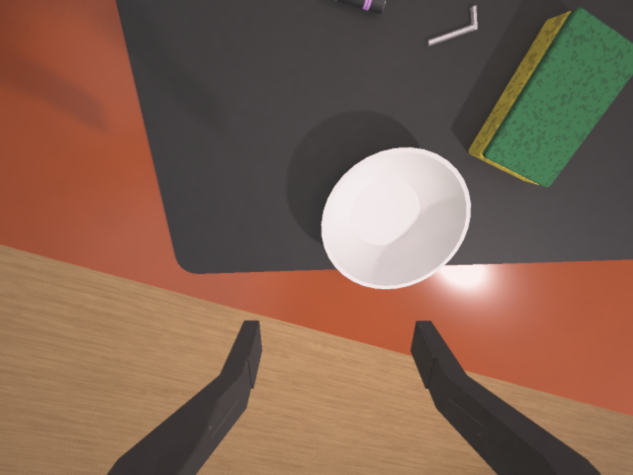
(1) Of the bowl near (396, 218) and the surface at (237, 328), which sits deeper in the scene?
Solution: The surface at (237, 328).
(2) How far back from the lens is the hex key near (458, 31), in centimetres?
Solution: Approx. 18.4 cm.
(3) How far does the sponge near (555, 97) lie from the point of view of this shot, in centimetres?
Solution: Approx. 18.4 cm.
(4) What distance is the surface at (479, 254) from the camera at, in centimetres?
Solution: Approx. 25.9 cm.
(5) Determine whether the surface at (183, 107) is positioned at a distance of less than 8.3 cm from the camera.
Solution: No.
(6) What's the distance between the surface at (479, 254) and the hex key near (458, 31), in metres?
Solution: Approx. 0.179 m.
